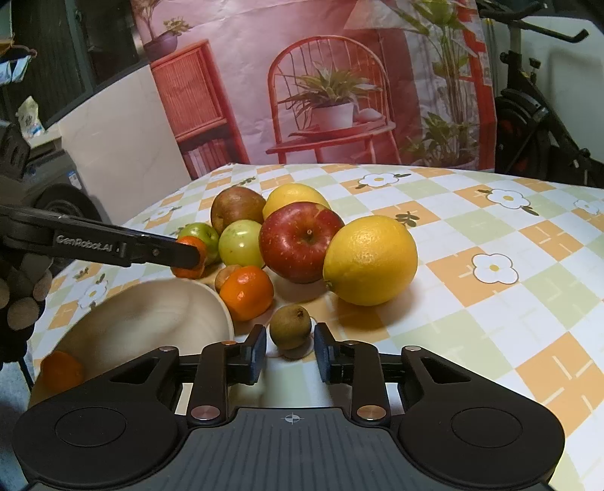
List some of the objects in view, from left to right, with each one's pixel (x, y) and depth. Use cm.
beige bowl: [188, 315]; 21.1 cm
green apple: [204, 231]; 26.9 cm
green apple: [238, 244]; 23.4 cm
orange tangerine: [248, 292]; 18.7 cm
yellow lemon: [284, 195]; 25.5 cm
red apple: [294, 240]; 19.6 cm
yellow lemon: [371, 260]; 15.6 cm

